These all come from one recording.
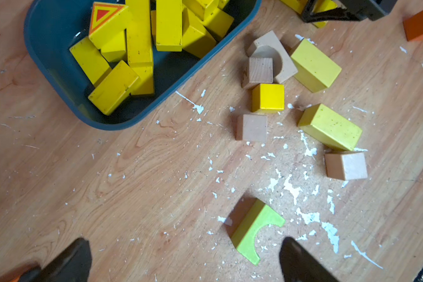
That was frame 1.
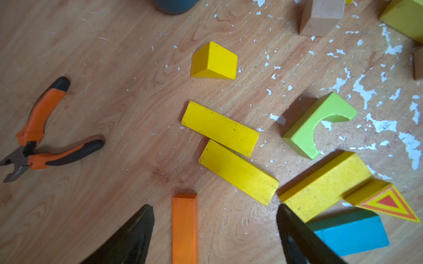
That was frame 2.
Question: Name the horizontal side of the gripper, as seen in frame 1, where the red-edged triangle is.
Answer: Left.

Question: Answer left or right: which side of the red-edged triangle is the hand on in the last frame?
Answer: Left.

